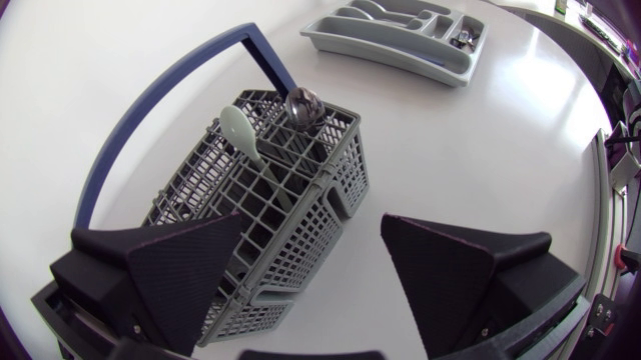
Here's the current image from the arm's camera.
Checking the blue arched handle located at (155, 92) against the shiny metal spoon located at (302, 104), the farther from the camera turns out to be the shiny metal spoon.
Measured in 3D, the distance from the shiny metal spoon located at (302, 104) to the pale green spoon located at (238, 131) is 51 mm.
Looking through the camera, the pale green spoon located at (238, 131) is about 154 mm away.
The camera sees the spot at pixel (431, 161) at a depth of 257 mm.
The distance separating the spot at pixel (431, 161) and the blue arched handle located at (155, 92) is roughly 288 mm.
